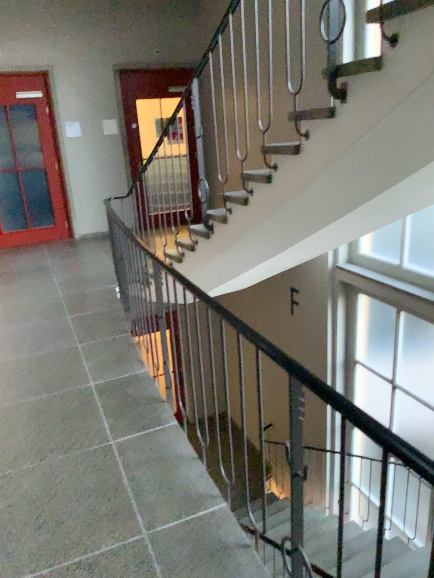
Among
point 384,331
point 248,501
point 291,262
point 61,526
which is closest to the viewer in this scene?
point 248,501

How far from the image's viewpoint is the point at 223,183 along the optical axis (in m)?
3.13

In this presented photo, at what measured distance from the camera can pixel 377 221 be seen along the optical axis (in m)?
3.10

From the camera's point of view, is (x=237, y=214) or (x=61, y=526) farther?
(x=237, y=214)

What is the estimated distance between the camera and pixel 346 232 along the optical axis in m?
3.32

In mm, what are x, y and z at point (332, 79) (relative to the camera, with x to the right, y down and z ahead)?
(490, -858, 2021)

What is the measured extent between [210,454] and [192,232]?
1983mm

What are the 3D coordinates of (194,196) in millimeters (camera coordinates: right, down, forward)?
(-161, -642, 3570)

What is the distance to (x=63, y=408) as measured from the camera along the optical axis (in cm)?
288

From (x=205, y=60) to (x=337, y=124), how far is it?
1.30 meters

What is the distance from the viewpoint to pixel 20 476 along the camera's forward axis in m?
2.33

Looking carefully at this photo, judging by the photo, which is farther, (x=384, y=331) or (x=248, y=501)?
(x=384, y=331)

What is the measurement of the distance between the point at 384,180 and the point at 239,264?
60.7 inches

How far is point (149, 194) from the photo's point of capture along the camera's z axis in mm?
4258

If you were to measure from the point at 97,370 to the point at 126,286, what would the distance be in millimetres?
742

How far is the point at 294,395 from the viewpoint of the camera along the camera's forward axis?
1.36 meters

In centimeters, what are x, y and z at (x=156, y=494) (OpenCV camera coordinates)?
(-27, 95, 216)

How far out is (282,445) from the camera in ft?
4.58

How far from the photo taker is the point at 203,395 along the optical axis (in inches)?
82.0

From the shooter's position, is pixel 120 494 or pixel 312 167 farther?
pixel 312 167

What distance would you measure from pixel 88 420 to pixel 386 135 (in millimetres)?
2149

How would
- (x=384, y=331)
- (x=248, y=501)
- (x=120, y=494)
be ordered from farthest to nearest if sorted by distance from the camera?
(x=384, y=331) > (x=120, y=494) > (x=248, y=501)

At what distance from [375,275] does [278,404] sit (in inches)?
146
